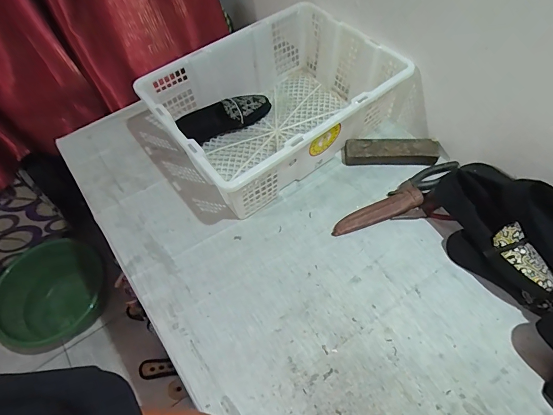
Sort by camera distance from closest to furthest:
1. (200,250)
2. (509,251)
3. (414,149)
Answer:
1. (509,251)
2. (200,250)
3. (414,149)

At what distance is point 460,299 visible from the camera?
24.29 inches

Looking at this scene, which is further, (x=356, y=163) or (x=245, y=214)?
(x=356, y=163)

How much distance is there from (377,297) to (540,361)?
0.846 ft

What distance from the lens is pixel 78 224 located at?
130.2 cm

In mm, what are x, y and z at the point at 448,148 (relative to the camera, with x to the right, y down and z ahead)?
(367, -126, 762)

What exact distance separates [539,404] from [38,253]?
1.490m

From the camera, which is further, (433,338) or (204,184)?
(204,184)

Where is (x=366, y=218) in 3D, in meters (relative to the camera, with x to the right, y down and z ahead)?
(0.179, 0.021, 0.708)

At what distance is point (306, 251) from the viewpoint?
0.685 meters

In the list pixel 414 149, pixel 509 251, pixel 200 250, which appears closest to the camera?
pixel 509 251

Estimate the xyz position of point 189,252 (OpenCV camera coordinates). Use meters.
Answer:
(-0.166, 0.086, 0.683)

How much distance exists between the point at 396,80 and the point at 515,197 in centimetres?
30.5

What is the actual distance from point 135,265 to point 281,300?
28.4cm

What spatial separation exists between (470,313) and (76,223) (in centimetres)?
126.7

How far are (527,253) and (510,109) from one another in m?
0.250

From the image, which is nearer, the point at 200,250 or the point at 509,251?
the point at 509,251

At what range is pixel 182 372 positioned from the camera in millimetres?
571

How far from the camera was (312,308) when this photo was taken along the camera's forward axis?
2.043 ft

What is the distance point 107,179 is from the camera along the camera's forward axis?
0.754 metres

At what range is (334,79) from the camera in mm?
887

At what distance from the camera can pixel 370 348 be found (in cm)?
58.5

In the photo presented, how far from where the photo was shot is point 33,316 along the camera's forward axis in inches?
52.74
